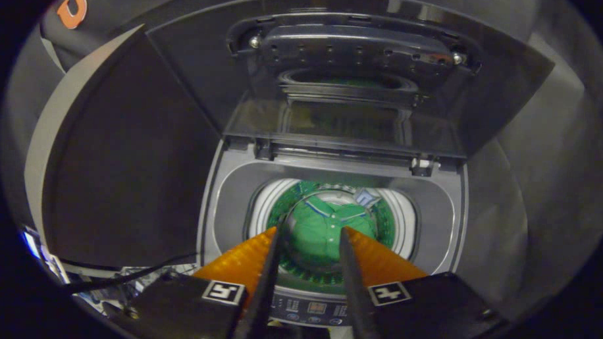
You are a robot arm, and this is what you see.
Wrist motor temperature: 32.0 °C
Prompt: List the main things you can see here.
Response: Washing machine, open lid, green item, orange-tipped gripper, black cable

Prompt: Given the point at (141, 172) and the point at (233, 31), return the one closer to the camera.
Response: The point at (233, 31)

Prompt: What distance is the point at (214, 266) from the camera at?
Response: ~9 centimeters

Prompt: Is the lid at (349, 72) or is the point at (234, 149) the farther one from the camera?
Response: The point at (234, 149)

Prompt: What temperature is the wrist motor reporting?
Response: The wrist motor is reporting 32.0 °C.

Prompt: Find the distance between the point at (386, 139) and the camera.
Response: ~22 centimeters

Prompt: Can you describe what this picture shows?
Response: A gripper with two orange fingers reaches toward an open top-loading machine with something green inside its round opening.

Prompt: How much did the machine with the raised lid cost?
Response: Can't tell from the photo

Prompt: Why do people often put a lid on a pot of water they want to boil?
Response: A lid traps heat and steam, so the water boils sooner.

